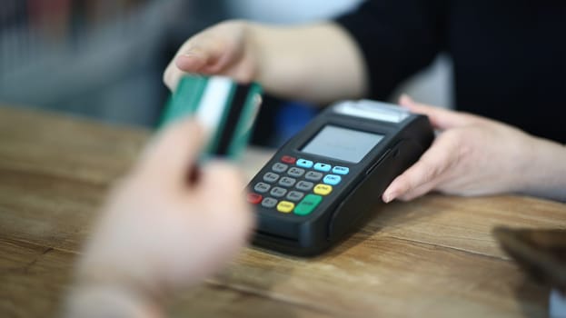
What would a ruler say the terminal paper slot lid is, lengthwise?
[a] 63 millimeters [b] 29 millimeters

a

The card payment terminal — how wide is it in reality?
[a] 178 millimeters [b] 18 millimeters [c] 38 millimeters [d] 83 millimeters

d

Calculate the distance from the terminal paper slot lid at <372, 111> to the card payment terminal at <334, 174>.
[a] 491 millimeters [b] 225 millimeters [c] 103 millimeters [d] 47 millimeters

c

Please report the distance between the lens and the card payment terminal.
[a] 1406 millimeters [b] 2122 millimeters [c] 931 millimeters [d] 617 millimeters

c

